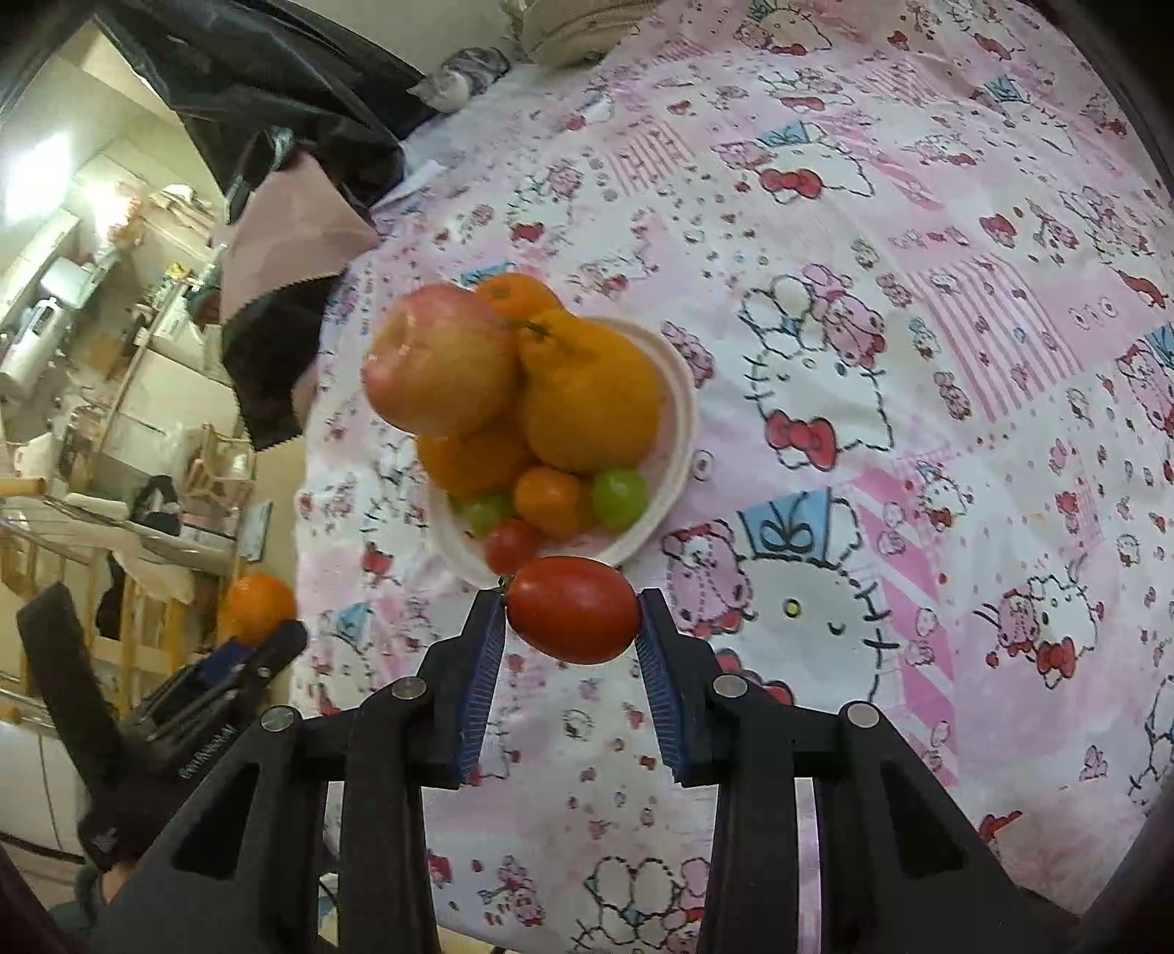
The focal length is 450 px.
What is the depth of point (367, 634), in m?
0.316
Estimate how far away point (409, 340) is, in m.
0.192
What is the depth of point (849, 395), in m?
0.212
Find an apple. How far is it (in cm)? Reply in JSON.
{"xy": [438, 372], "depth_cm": 19.2}
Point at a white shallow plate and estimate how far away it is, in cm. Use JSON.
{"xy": [666, 468], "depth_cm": 24.5}
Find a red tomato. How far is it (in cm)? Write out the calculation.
Pixel: (572, 607)
Endpoints: (556, 657), (589, 559)
Size in pixels = sqrt((589 - 556)^2 + (657 - 559)^2) = 103 px
Actual size ≈ 2.8 cm
Depth = focal length * actual size / size in pixels = 450 * 2.8 / 103 = 12.2 cm
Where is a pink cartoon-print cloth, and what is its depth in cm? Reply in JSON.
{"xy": [890, 223], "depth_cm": 20.7}
